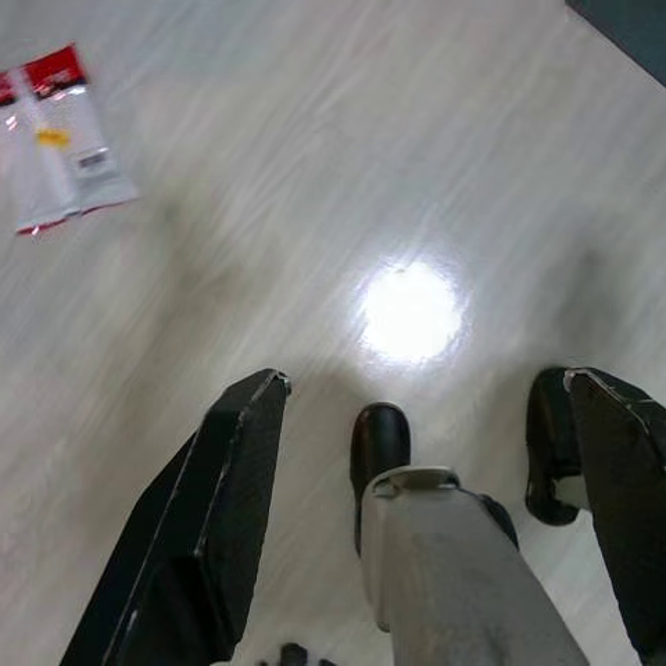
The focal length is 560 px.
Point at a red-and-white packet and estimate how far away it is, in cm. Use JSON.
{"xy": [61, 169], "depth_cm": 59.9}
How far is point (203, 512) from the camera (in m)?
0.071
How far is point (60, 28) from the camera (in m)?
0.595
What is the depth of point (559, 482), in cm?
60.4
